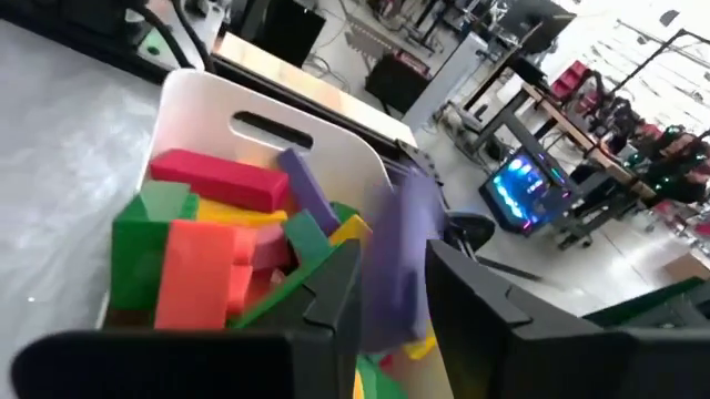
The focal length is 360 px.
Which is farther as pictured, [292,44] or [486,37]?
[486,37]

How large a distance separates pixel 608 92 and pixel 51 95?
13.167ft

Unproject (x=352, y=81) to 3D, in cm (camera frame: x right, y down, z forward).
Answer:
(-0.2, -103.0, 315.5)

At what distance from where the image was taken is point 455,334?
8.2 centimetres

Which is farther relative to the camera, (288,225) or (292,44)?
(292,44)

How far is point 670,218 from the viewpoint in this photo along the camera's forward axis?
3.886 metres

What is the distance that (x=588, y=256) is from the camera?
3.512 meters

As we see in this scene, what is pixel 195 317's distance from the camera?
0.348 ft

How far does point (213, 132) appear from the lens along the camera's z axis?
0.219 metres

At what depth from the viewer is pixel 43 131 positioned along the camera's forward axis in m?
0.217

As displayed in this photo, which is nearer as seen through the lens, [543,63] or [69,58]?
[69,58]

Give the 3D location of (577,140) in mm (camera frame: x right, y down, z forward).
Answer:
(1784, -467, 2835)

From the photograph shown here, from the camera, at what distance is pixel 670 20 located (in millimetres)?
3330

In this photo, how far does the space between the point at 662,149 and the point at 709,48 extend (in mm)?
1074

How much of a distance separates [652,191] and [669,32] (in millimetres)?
1704

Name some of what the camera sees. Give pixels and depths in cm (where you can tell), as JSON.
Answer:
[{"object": "purple block", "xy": [401, 249]}, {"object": "white bin", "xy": [200, 101], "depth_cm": 20.3}]

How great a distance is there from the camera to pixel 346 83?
10.050 feet

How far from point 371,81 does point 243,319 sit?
10.779ft
